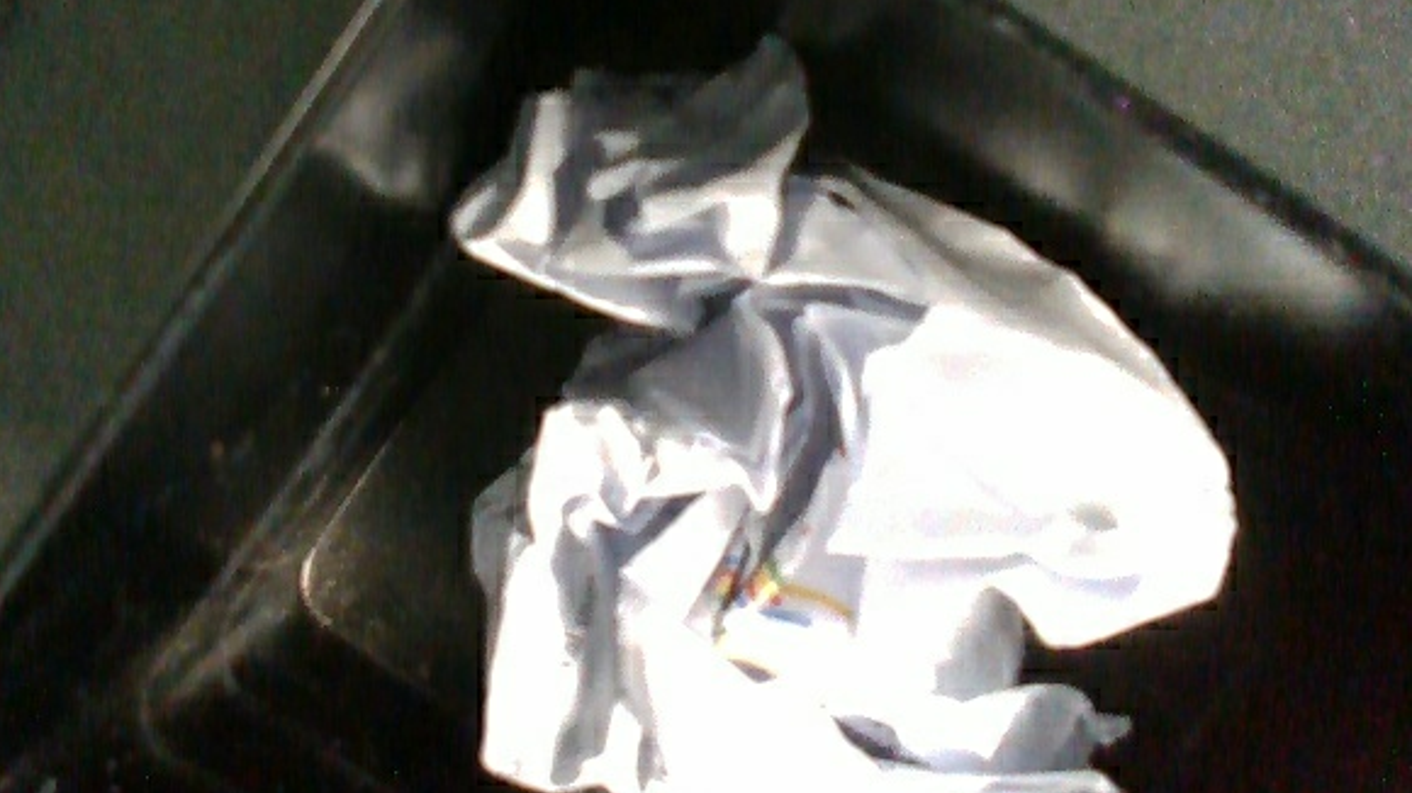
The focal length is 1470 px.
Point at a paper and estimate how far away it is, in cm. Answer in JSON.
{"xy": [863, 448], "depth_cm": 11.4}
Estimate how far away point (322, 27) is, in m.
0.217
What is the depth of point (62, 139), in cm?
21.8
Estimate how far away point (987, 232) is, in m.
0.127
